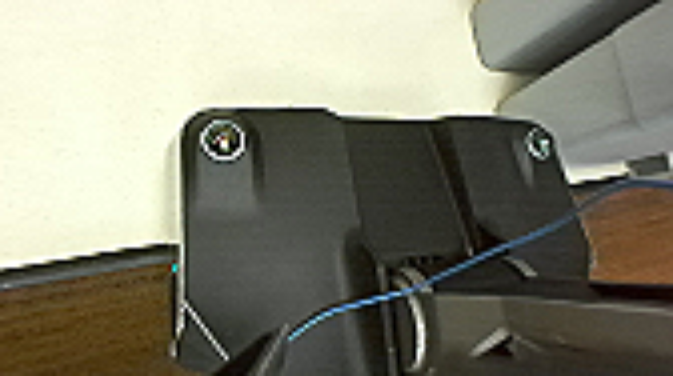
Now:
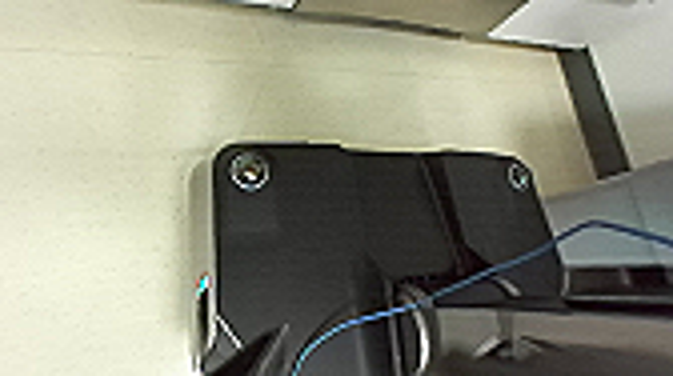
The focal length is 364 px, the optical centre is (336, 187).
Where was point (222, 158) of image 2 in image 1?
[192, 124]
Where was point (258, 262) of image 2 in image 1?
[232, 242]
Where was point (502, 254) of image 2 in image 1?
[517, 228]
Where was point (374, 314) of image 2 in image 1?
[364, 301]
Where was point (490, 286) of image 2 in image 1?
[500, 265]
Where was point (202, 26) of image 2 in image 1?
out of view
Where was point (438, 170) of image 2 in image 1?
[445, 139]
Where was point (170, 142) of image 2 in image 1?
[152, 114]
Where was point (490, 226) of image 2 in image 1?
[504, 199]
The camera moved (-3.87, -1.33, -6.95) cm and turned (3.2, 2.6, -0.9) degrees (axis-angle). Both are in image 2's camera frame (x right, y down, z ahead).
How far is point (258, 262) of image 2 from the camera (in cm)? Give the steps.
Same point in image 1: (232, 242)
Lens distortion: small
With the camera's turn undone = (232, 242) rotated by (-3.2, -2.6, 0.9) degrees = (212, 262)
Parallax in x = 212 - 258 = -46 px
Pixels from centre = 212 - 336 = -124 px
Depth = (focal length × move right - pixels from centre × move ahead) / parallax = (364 × (-3.87) - (-124) × (-6.95)) / (-46) = (-1408.68 - 861.8) / (-46) = -2270.48 / (-46) = 49.4 cm
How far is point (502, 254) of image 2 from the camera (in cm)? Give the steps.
Same point in image 1: (517, 228)
Lens distortion: small
With the camera's turn undone = (517, 228) rotated by (-3.2, -2.6, 0.9) degrees = (497, 250)
Parallax in x = 497 - 502 = -5 px, too small to triangulate
Depth ≈ 65.0 cm
